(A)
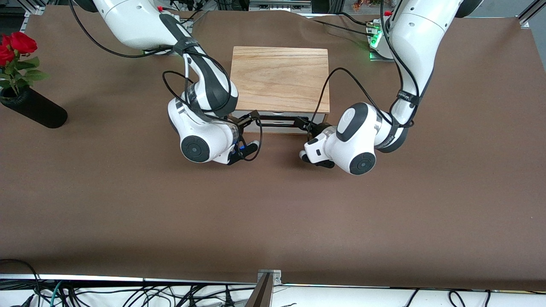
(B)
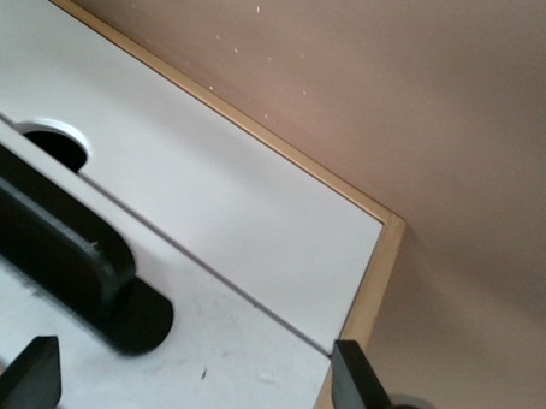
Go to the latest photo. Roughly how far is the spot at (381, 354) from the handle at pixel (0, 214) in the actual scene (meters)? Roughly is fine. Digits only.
0.28
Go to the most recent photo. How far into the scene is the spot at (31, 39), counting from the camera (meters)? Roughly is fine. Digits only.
0.27
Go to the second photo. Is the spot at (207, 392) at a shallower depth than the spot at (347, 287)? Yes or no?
Yes.
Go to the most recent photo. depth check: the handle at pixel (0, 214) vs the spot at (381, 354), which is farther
spot at (381, 354)
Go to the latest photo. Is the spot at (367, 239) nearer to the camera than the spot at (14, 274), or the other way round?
spot at (14, 274)
